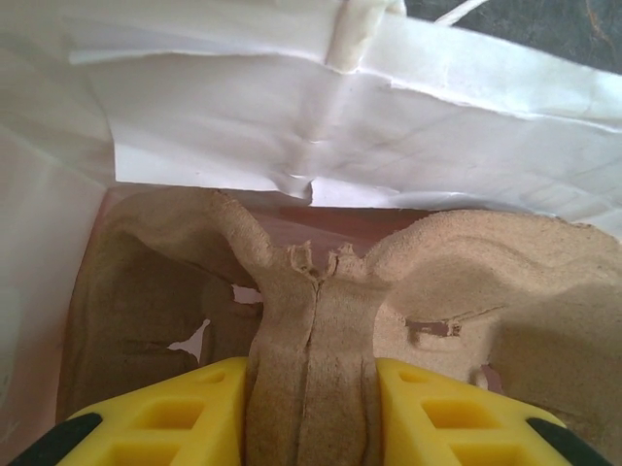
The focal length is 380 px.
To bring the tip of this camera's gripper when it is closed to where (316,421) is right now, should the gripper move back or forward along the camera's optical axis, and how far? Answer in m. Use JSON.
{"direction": "back", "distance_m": 0.021}

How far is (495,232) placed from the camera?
0.281 feet

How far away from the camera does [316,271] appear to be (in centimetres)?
7.8

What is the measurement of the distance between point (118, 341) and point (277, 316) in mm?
66

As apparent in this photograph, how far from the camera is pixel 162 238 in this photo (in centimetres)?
9.8

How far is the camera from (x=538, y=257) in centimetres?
9.0

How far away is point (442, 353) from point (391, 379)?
50mm

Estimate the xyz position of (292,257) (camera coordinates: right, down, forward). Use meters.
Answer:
(-0.003, 0.005, 0.078)

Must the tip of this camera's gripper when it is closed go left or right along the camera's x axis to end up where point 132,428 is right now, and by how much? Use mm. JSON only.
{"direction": "left", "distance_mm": 29}

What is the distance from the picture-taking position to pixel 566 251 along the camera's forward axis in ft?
0.298

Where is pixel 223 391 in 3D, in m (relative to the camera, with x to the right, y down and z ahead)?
(-0.016, 0.030, 0.072)

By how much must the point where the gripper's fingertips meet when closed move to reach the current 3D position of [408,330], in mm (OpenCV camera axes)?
(30, -5, 22)

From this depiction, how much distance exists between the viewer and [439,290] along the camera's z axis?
101 mm

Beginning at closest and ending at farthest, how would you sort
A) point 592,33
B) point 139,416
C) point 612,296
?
point 139,416 → point 612,296 → point 592,33

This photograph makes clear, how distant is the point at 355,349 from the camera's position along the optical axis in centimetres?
7.7

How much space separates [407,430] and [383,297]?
0.027 m

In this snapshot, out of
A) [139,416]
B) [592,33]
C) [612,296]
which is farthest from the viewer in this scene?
[592,33]

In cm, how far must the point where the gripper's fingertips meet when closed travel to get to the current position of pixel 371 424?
2.2

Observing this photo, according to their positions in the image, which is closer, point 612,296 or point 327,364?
point 327,364

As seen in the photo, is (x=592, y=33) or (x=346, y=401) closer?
(x=346, y=401)

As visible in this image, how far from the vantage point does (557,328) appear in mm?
115

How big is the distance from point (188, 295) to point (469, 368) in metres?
0.094

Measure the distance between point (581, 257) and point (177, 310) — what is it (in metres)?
0.113

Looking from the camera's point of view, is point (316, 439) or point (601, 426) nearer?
point (316, 439)

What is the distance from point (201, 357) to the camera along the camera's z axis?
121 mm

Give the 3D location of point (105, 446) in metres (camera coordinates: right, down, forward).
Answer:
(-0.030, 0.031, 0.056)

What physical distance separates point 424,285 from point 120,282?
0.087 meters
